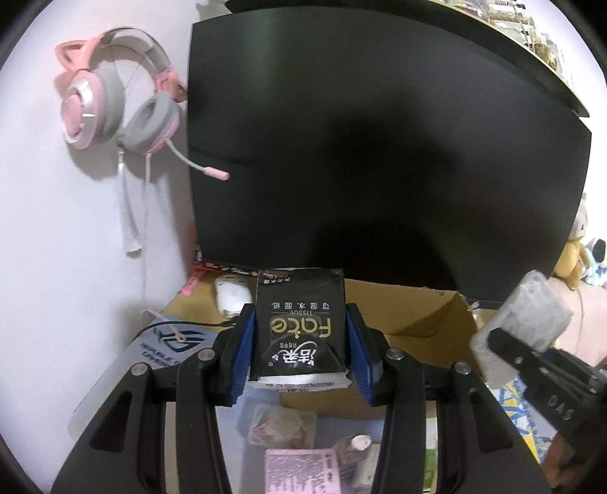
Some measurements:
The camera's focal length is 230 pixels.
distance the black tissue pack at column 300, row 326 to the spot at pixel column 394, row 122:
22cm.
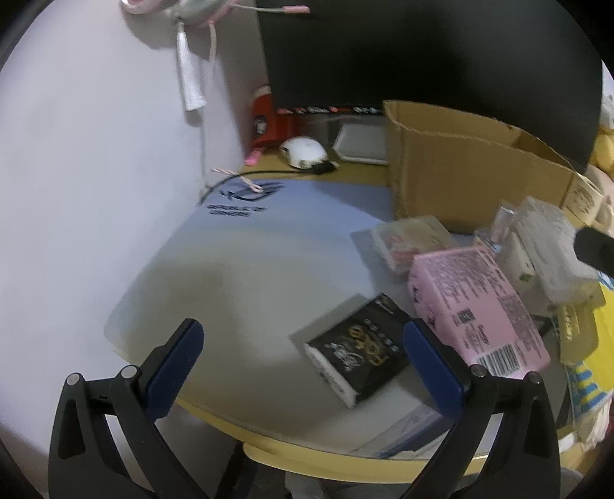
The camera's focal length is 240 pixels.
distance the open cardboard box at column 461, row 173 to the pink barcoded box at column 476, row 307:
12cm.
